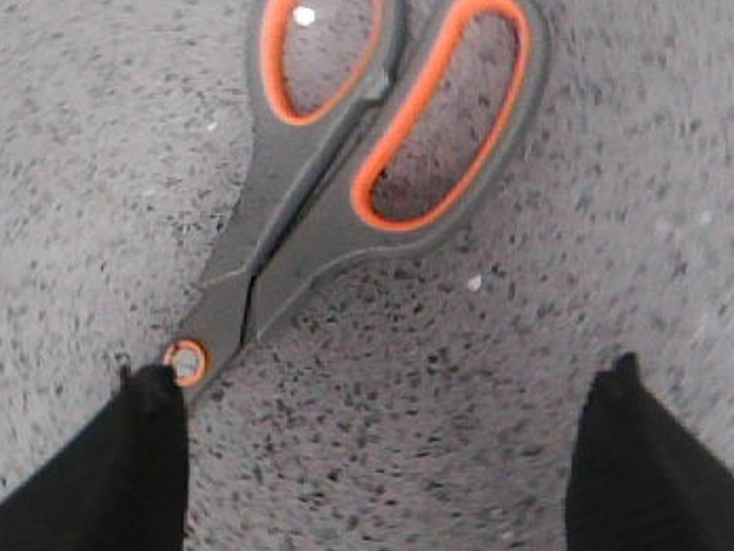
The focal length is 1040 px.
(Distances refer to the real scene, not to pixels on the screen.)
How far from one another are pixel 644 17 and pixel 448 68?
50mm

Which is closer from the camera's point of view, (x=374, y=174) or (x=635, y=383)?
(x=635, y=383)

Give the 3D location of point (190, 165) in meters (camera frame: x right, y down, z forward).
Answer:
(-0.046, -0.029, 0.272)

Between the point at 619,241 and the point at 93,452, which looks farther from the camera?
the point at 619,241

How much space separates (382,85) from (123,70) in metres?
0.075

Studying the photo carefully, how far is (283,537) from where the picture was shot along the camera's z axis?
258 mm

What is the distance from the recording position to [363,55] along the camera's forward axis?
255 millimetres

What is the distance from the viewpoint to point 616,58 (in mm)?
249

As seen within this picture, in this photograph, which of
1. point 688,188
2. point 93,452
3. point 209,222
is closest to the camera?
point 93,452

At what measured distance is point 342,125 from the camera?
25.3cm

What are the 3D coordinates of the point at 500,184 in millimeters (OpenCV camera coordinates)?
(33, -22, 251)

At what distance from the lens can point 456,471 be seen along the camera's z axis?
0.819 ft

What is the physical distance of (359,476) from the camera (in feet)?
0.836

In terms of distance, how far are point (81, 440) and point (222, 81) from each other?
7.46 inches

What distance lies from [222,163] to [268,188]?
0.022 metres

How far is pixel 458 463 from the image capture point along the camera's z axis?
0.250 meters

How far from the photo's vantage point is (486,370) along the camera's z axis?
250 mm

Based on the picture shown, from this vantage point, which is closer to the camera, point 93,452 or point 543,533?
point 93,452

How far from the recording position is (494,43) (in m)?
0.256

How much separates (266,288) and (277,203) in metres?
0.021

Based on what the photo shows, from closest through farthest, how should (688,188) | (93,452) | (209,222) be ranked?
(93,452) → (688,188) → (209,222)

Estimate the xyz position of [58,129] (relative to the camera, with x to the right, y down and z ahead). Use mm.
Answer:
(-84, -39, 281)

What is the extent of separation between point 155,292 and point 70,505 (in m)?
0.188
